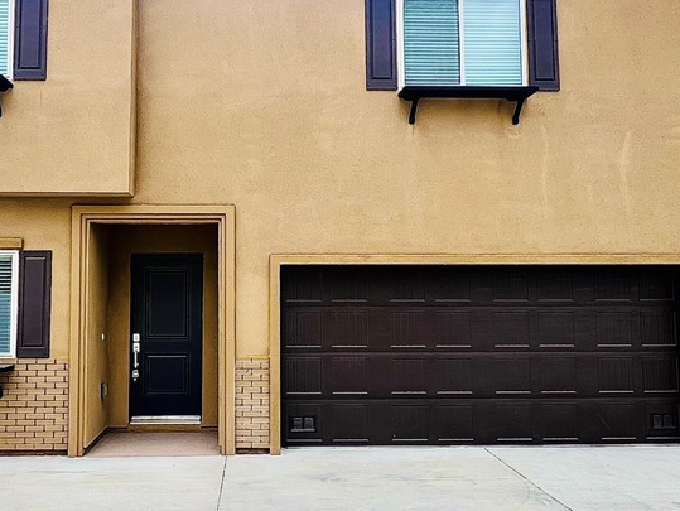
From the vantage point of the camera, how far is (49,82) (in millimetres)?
6561

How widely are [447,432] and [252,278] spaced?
2838 millimetres

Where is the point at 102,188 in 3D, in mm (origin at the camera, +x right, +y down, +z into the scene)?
(-2491, -700, 6566)

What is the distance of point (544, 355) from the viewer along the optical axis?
7836 millimetres

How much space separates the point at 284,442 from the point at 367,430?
96 cm

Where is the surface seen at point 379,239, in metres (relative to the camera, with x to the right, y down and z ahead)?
(0.41, -0.19, 7.41)

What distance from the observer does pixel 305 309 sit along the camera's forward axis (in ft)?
24.6

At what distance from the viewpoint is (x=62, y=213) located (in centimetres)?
683

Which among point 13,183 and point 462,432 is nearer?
point 13,183

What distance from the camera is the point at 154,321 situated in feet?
27.0

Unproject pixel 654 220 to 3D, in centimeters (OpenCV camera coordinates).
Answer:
(353, -41, 785)

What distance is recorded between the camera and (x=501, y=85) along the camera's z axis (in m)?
7.59

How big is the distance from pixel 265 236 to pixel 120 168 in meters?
1.74

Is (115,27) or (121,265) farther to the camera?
(121,265)

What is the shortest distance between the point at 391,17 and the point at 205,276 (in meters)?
3.89

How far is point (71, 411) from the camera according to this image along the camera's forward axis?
6776 millimetres

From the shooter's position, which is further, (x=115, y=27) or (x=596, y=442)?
(x=596, y=442)

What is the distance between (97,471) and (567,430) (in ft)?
17.1

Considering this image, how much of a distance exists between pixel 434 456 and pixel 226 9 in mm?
5457

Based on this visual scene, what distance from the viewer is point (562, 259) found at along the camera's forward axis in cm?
768

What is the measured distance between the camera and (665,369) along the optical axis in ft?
26.6
